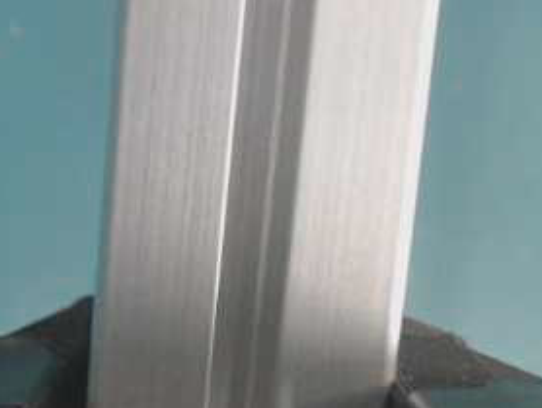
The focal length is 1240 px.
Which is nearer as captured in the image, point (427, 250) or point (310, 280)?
point (310, 280)

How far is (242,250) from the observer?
117mm

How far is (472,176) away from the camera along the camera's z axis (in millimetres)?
470

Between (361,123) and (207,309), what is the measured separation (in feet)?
0.074

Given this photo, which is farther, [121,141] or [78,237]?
[78,237]

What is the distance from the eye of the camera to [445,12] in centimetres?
46.2

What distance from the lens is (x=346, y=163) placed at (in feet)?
0.381

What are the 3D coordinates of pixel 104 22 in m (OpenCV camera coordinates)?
(-0.061, -0.066, 0.456)

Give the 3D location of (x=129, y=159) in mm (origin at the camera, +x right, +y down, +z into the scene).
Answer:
(-13, -4, 115)

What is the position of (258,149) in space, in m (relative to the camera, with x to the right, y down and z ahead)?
(-0.001, -0.005, 0.116)

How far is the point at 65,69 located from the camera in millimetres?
457

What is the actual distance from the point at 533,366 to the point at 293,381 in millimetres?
378

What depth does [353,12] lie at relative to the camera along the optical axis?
0.378 ft

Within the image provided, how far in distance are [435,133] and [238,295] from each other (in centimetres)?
35.7

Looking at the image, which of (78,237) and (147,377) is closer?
(147,377)

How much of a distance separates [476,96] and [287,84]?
14.18 inches

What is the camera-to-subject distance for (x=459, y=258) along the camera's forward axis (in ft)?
1.553

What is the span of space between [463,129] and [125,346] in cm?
36.4

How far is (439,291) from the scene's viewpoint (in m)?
0.474

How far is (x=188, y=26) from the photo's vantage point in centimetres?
11.4
